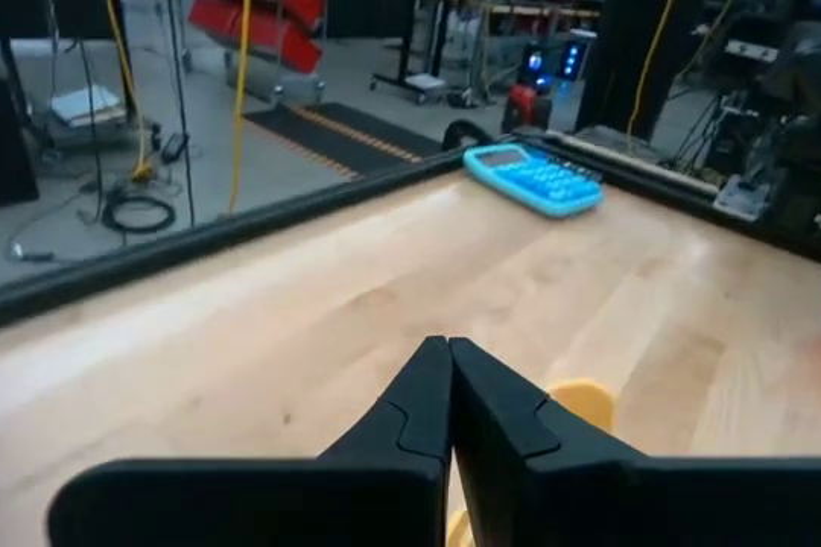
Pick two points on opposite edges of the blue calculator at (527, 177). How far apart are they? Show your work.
Actual size ≈ 17.3 cm
Edge pixels: (463, 155), (598, 203)
Size in the image = √((598 - 463)² + (203 - 155)²) = 143 px
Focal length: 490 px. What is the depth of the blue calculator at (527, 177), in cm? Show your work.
Distance = focal length · actual size / size in the image = 490 · 17.3 / 143 = 59.3 cm
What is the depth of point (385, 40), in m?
5.799
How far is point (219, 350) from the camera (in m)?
0.306
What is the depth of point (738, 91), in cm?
47.9
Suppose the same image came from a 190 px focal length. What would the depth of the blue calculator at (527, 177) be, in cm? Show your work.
Distance = focal length · actual size / size in the image = 190 · 17.3 / 143 = 23.0 cm
